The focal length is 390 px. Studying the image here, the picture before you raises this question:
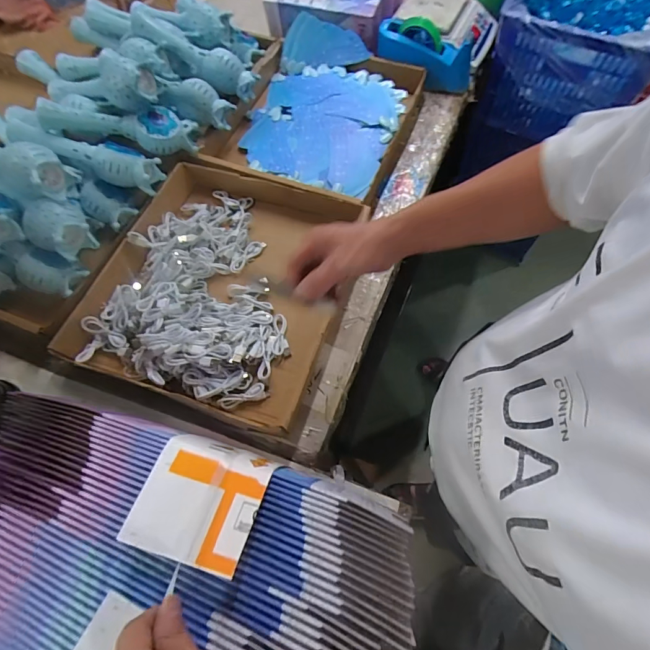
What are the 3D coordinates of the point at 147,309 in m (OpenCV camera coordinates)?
(-0.266, -0.027, 0.622)

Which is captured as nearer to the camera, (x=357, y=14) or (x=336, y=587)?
(x=336, y=587)

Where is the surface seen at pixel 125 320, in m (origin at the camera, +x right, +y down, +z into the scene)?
(-0.305, -0.010, 0.637)

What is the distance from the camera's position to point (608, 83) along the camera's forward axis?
792 millimetres

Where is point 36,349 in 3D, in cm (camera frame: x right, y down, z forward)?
(-44.5, 3.4, 65.7)

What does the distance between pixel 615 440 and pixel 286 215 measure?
0.644m

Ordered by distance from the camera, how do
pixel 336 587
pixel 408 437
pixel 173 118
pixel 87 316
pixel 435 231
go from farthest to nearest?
pixel 408 437
pixel 173 118
pixel 87 316
pixel 435 231
pixel 336 587

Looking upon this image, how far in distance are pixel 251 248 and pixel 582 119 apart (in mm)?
519

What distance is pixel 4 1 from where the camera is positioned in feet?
3.322

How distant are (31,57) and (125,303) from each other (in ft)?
2.072

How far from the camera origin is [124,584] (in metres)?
0.352

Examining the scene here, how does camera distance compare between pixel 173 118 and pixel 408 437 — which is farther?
pixel 408 437

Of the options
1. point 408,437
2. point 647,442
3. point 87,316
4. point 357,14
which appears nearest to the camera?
point 647,442

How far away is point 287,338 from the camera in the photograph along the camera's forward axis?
2.039 ft

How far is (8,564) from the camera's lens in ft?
1.231

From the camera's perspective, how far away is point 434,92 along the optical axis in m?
0.816

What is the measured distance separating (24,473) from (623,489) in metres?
0.472

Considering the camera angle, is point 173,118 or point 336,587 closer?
point 336,587

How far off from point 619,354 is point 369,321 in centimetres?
44.1

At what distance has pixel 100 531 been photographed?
37.4 cm

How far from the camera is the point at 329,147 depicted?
740mm

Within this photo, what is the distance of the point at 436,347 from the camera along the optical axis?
1347 mm

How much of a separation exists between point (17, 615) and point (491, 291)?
1386 millimetres
